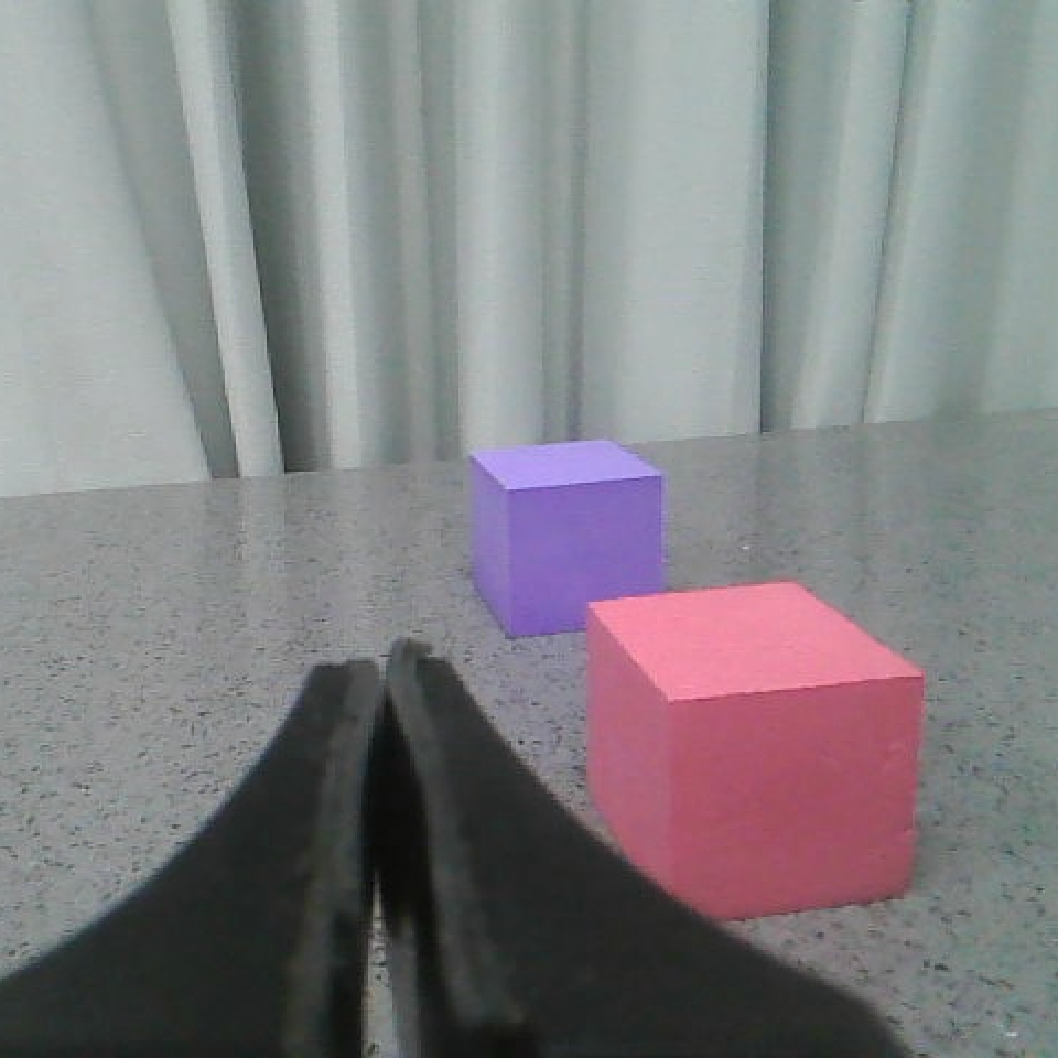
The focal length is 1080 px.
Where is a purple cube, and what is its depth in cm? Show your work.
Pixel: (567, 516)
Edge pixels: (475, 542), (662, 533)
Apparent size = √((662 − 475)² + (542 − 533)²) = 187 px
True size ≈ 7.5 cm
Depth = focal length × true size / apparent size = 1080 × 7.5 / 187 = 43.3 cm
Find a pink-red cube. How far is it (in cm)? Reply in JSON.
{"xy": [754, 726], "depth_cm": 24.1}
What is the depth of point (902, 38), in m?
0.637
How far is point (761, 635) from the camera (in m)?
0.265
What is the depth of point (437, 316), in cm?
67.9
